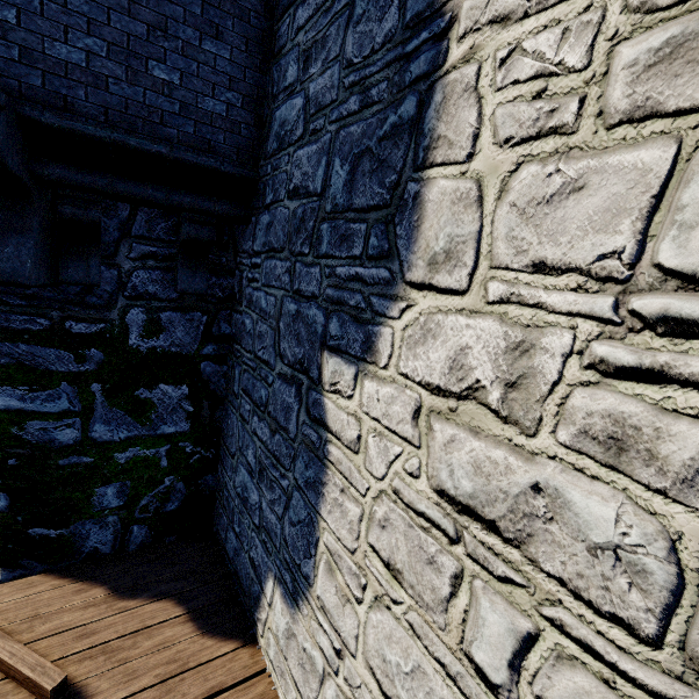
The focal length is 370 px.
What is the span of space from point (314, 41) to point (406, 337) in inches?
100

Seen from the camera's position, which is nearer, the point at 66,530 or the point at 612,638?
the point at 612,638

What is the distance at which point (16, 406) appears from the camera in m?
3.74

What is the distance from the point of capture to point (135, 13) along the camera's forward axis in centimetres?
300

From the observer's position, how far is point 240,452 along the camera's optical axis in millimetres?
4192

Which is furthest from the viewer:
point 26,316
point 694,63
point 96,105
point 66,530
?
point 66,530

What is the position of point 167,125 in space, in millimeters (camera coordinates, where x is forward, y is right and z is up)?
(3305, -1633, 2012)

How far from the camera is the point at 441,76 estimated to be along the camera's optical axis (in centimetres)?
176

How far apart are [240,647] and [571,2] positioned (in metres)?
5.05

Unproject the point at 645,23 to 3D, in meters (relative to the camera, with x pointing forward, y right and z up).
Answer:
(1.10, 0.88, 0.97)

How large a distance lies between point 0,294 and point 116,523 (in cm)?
280

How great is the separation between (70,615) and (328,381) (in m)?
3.65

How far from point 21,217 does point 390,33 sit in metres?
3.20

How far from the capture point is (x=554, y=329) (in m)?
1.32

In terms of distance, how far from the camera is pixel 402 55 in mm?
1989

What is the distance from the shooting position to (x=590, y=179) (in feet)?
4.00

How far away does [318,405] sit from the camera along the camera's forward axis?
2722mm

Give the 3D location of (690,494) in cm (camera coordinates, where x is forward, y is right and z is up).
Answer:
(102, 92, -39)

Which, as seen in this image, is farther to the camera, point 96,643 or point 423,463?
point 96,643

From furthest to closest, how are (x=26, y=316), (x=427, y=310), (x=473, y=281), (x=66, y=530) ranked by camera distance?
(x=66, y=530) → (x=26, y=316) → (x=427, y=310) → (x=473, y=281)

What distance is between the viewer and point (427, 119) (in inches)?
72.1

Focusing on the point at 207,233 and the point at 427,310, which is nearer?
the point at 427,310

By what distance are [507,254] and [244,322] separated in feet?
10.6
